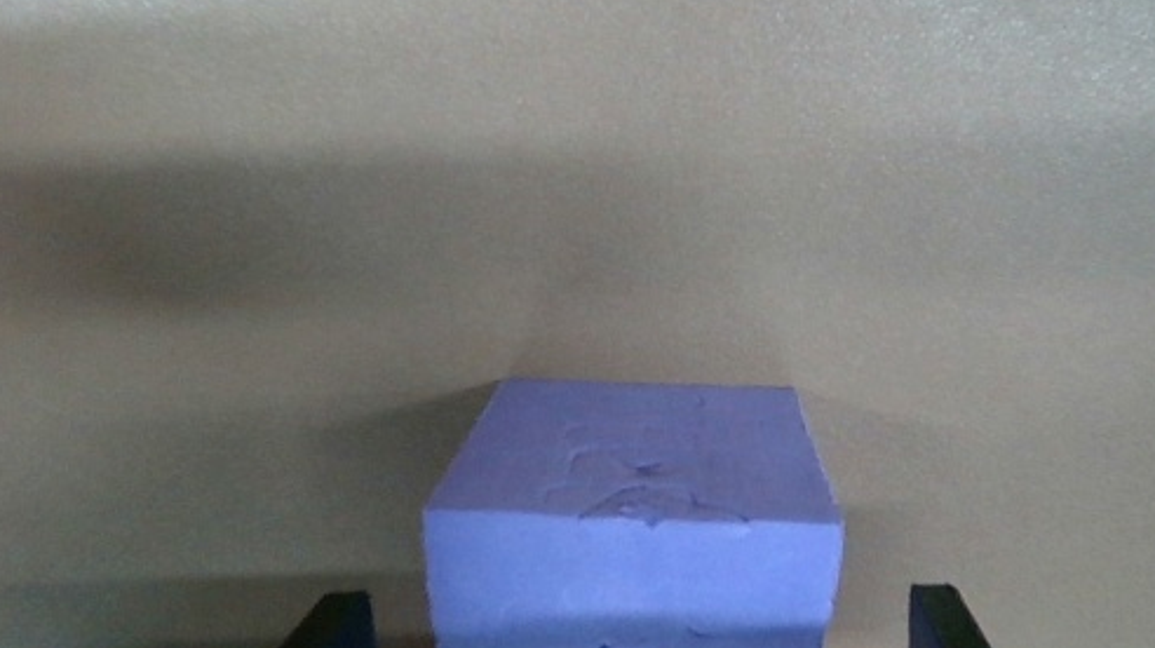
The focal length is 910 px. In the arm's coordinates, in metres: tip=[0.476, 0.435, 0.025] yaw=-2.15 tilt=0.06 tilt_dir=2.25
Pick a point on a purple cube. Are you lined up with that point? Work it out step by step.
Purple cube: pixel (632, 611)
Where the gripper would land: (643, 604)
Error right in the image ≈ 0.002 m
Error up in the image ≈ 0.021 m
Image right, in the arm's axes = (cos(yaw), sin(yaw)) = (cos(-2.15), sin(-2.15)) = (-0.547, -0.837)
Image up, in the arm's axes = (-sin(yaw), cos(yaw)) = (0.837, -0.547)
Move = error right × image right + error up × image up = 0.002 × (-0.547, -0.837) + 0.021 × (0.837, -0.547) = (0.016, -0.013) m
Target = tip + move = (0.476, 0.435) + (0.016, -0.013) = (0.492, 0.422) m
Distance to move = √(0.016² + (-0.013)²) = 0.021 m
Lined up (within 0.02 m)? 0.021 ≥ 0.02, so no
